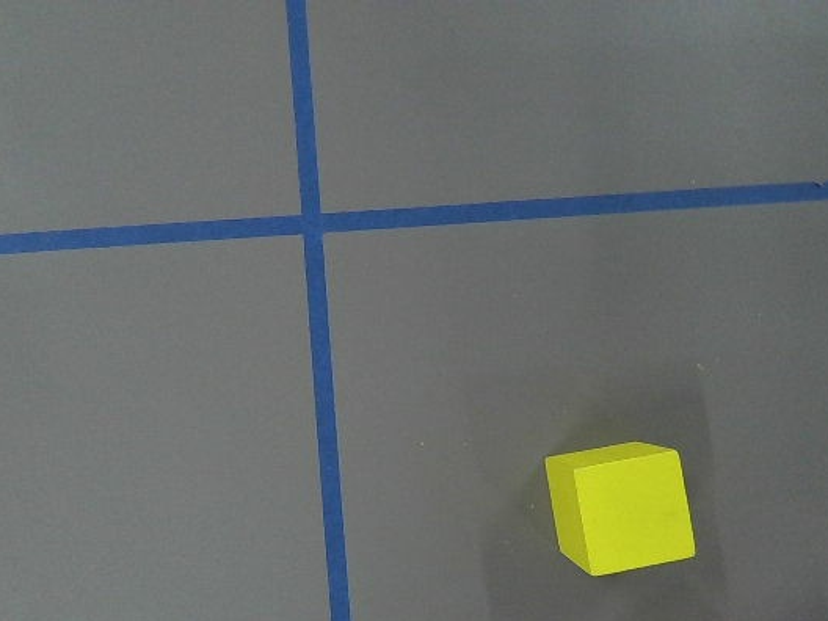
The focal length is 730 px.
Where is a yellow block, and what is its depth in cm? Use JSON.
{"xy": [618, 497], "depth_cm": 32.9}
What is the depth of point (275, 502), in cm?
37.4
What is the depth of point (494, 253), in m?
0.38
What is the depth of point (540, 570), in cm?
37.8
